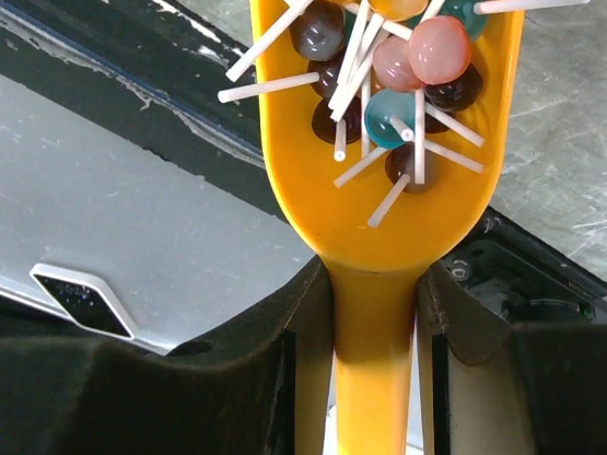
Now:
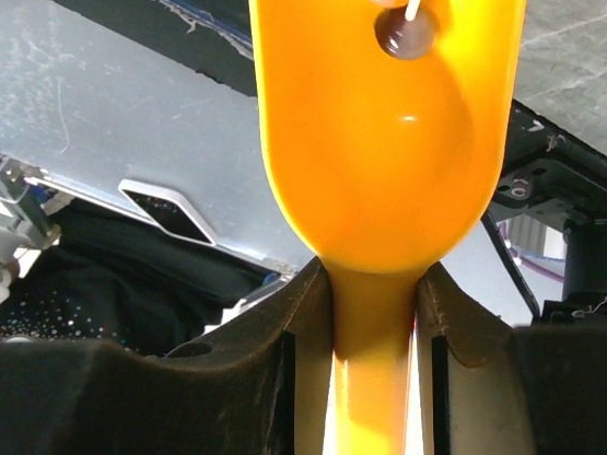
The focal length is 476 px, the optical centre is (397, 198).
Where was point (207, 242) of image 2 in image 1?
[125, 335]
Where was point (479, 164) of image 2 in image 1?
moved
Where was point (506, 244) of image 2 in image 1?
hidden
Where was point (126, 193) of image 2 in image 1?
[38, 278]
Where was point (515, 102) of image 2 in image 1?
hidden
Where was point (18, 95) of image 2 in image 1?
out of view
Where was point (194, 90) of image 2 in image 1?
[137, 167]
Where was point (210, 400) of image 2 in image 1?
on the gripper
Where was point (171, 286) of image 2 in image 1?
hidden
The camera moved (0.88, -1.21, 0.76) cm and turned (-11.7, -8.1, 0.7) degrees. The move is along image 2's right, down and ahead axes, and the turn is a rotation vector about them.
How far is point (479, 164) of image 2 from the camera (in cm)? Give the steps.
In image 1: it moved, so can't triangulate
Estimated depth ≈ 11.4 cm
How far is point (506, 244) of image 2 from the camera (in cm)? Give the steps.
In image 1: hidden, so can't triangulate
Estimated depth ≈ 42.6 cm
